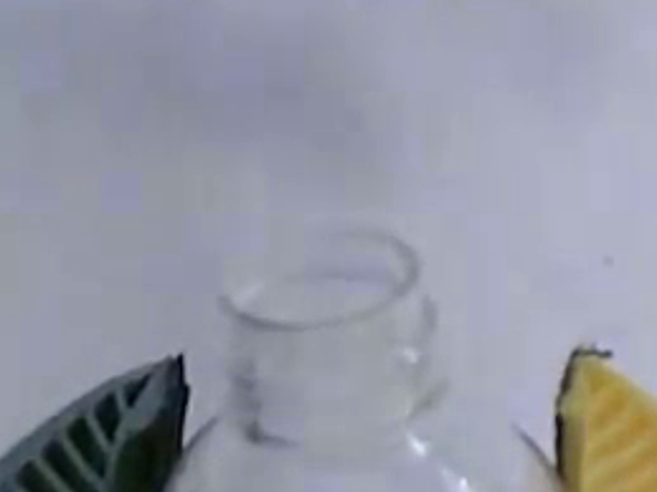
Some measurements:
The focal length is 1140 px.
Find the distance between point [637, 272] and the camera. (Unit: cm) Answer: 18.5 centimetres.
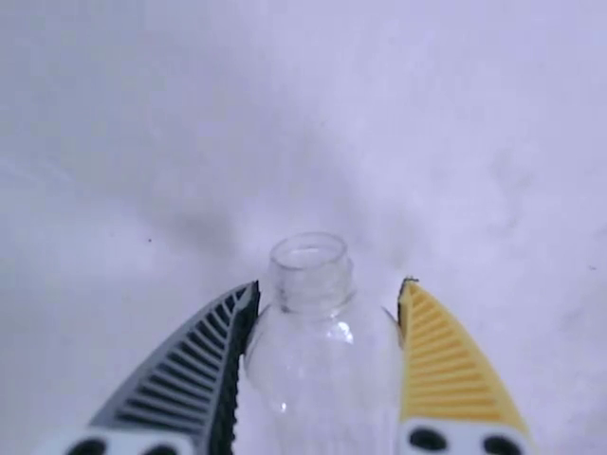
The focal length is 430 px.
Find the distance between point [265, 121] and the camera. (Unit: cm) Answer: 13.9 centimetres.
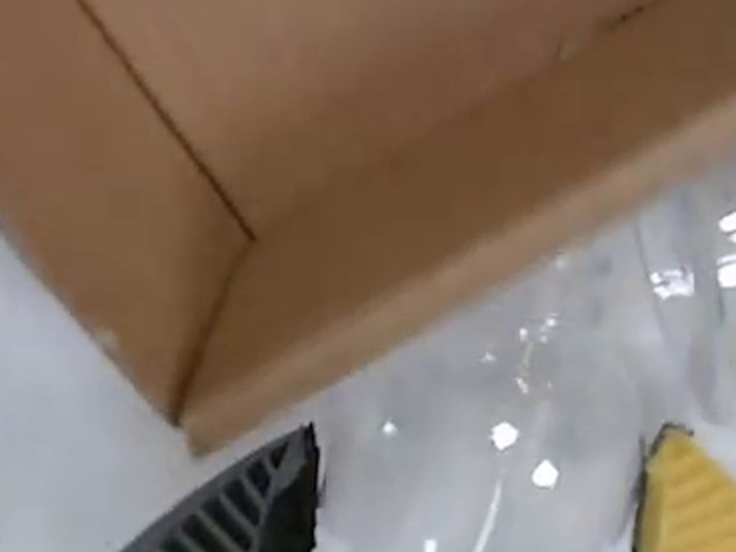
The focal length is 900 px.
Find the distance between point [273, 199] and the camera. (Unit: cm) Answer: 14.5 centimetres.
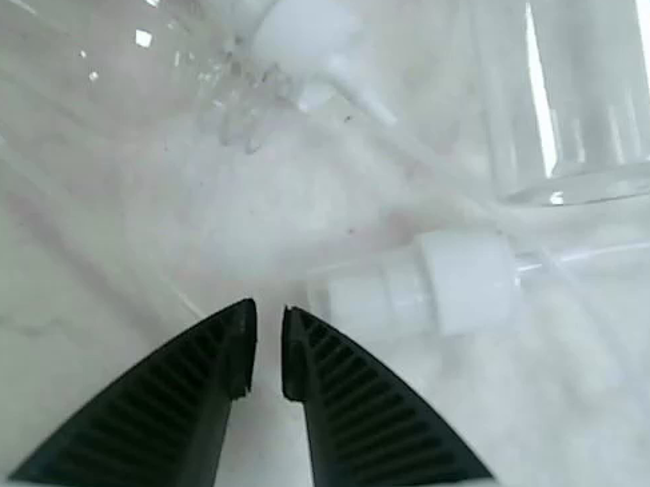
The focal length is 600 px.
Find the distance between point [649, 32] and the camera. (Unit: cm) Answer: 16.5 centimetres.
